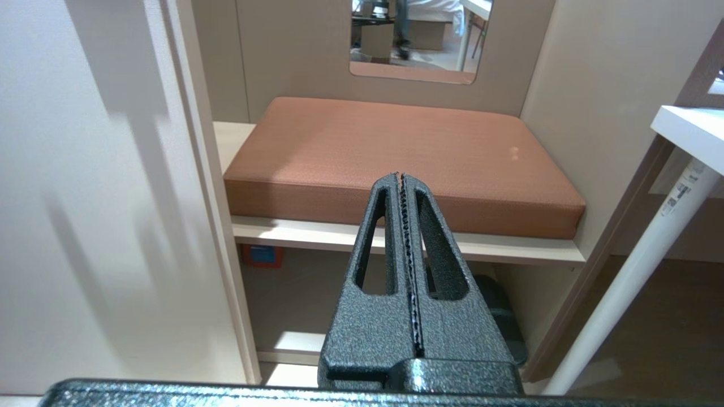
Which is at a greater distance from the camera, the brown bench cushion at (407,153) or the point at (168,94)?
The brown bench cushion at (407,153)

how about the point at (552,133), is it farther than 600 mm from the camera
Yes

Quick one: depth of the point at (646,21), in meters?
Approximately 0.559 m

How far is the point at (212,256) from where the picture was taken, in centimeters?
Approximately 56.7 cm

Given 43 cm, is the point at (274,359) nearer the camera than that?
No

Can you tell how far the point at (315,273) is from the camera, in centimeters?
Approximately 104.8 cm

